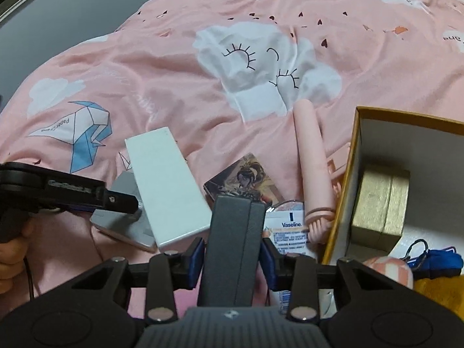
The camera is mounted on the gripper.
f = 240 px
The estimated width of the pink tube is 1 inch.
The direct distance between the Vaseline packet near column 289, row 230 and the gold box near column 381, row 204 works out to 3 inches.
